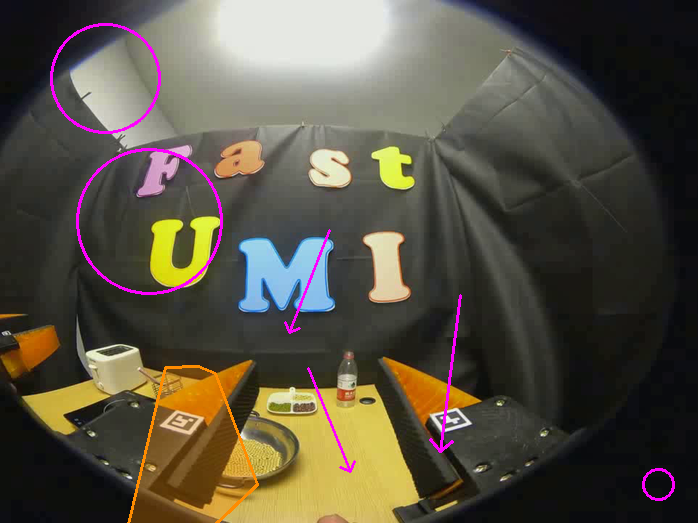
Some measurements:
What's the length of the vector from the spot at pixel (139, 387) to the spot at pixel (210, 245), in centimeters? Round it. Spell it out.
seventy centimetres
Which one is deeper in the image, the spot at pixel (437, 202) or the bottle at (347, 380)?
the spot at pixel (437, 202)
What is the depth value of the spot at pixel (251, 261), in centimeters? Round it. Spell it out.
eighty centimetres
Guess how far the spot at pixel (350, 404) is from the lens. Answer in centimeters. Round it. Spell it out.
sixty-one centimetres
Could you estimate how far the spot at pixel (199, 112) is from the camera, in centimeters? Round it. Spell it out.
one hundred eighty-five centimetres
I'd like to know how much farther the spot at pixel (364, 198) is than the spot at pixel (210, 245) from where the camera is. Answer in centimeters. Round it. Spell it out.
fourteen centimetres
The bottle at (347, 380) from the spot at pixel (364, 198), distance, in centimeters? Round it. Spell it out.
seventy-six centimetres
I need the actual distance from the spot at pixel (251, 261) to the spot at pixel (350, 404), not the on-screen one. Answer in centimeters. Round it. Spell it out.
sixty-six centimetres
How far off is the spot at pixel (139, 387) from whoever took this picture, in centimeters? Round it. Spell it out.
forty-four centimetres
